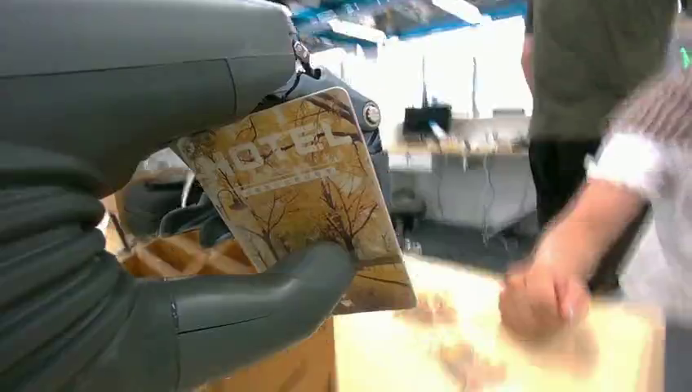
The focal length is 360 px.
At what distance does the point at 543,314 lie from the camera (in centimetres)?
37.8

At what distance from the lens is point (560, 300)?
1.192 ft

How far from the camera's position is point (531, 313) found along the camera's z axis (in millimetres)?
388

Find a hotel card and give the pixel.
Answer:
(306, 200)

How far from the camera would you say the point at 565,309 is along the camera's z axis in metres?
0.355

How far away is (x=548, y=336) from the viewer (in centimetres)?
41.2

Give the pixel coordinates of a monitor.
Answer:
(427, 120)

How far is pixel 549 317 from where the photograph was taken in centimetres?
37.3
